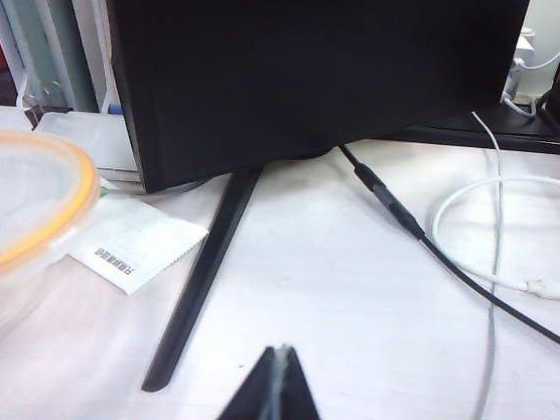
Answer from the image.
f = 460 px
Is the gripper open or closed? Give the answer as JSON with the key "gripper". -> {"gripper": "closed"}
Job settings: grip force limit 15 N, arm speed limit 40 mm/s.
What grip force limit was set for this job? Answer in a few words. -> 15 N
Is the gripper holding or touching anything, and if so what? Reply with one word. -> Nothing
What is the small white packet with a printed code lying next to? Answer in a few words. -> The clear container with an orange rim
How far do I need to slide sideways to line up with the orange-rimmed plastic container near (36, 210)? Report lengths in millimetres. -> 145mm left
